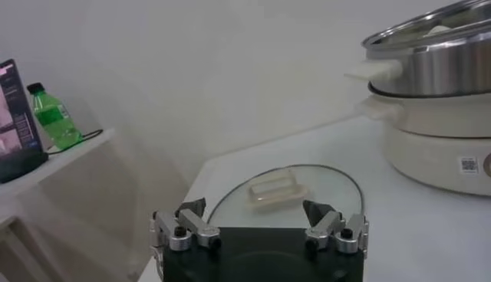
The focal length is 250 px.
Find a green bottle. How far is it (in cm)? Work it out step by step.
Pixel: (52, 115)
Edge pixels: (39, 122), (64, 107)
Size in pixels = √((64 - 39)² + (122 - 107)²) = 29 px
Real size ≈ 6.7 cm
Depth = focal length · real size / size in pixels = 250 · 6.7 / 29 = 57.8 cm
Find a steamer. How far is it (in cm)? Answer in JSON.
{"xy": [437, 62], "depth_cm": 28.8}
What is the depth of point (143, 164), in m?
0.862
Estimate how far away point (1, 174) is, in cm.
50.4
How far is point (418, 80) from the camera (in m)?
0.314
